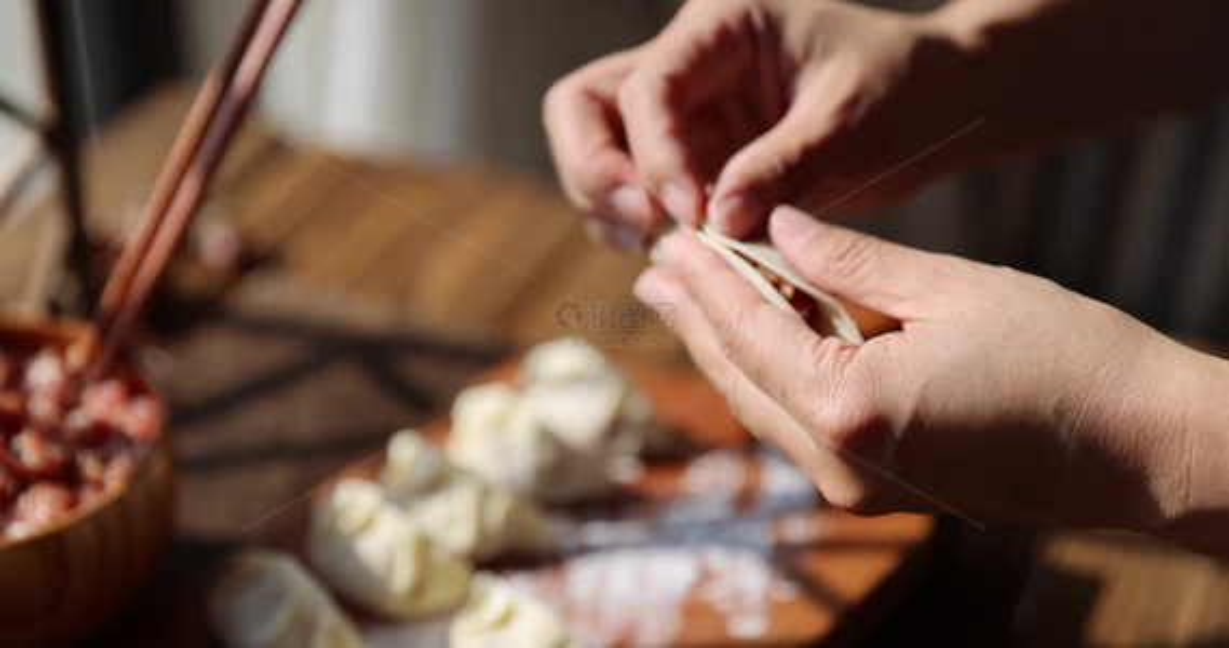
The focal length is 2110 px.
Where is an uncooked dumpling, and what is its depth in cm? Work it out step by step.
Location: (461, 504)
Endpoints: (387, 461), (545, 551)
Size in pixels = √((545 - 387)² + (551 - 461)²) = 182 px
Actual size ≈ 7.1 cm
Distance from the camera = focal length · actual size / size in pixels = 2110 · 7.1 / 182 = 82.3 cm
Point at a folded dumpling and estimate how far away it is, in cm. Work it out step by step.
Location: (782, 284)
Endpoints: (700, 230), (862, 340)
Size in pixels = √((862 - 700)² + (340 - 230)²) = 196 px
Actual size ≈ 5.8 cm
Distance from the camera = focal length · actual size / size in pixels = 2110 · 5.8 / 196 = 62.4 cm
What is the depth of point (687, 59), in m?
0.682
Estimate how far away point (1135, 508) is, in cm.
58.3
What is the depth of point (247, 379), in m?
0.943
